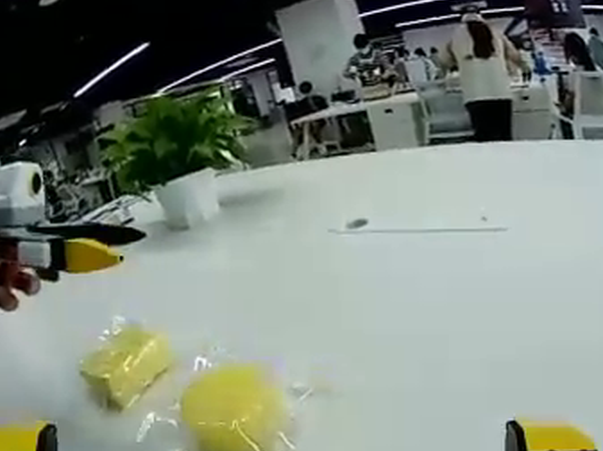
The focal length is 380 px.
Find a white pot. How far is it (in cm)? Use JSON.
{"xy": [190, 199], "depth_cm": 86.2}
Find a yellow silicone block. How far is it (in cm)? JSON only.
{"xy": [233, 408], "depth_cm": 26.7}
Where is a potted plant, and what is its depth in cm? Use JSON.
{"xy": [169, 153], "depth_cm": 79.9}
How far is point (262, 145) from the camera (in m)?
5.504
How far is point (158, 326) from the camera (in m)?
0.500
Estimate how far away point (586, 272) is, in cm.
32.3
